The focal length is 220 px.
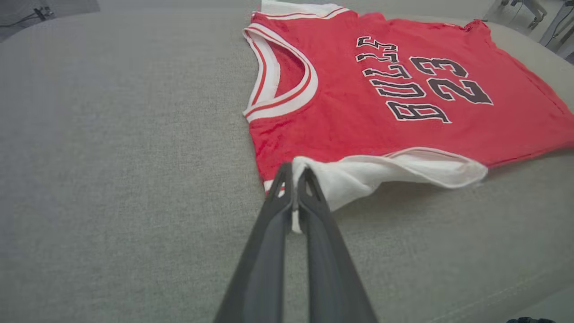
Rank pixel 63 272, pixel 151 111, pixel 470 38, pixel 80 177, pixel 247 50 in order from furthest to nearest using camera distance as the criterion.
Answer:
pixel 470 38 → pixel 247 50 → pixel 151 111 → pixel 80 177 → pixel 63 272

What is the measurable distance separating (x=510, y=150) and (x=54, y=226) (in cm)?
40.8

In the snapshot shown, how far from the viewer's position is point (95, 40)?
26.9 centimetres

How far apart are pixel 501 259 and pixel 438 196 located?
7.0 cm

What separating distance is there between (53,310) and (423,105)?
348mm

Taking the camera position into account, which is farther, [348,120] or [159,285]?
[348,120]

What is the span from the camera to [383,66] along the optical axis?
0.901 feet

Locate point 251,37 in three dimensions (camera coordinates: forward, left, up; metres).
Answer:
(0.289, 0.048, 0.154)

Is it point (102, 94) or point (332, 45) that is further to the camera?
point (332, 45)

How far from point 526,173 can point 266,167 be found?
0.27 metres

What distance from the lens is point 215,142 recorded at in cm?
19.0

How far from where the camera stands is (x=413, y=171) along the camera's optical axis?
0.460 ft

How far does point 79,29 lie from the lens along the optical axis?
0.29 m

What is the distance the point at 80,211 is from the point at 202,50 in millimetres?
210

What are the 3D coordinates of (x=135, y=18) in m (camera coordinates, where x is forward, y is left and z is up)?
(0.313, 0.224, 0.199)

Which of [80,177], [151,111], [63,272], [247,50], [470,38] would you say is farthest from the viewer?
[470,38]

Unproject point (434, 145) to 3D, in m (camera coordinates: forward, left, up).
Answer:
(0.213, -0.145, 0.008)

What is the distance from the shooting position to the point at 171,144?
0.18m

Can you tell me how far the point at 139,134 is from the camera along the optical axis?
18.7cm

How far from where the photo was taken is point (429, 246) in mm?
168

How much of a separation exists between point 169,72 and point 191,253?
7.52 inches

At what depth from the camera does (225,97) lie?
0.22 meters
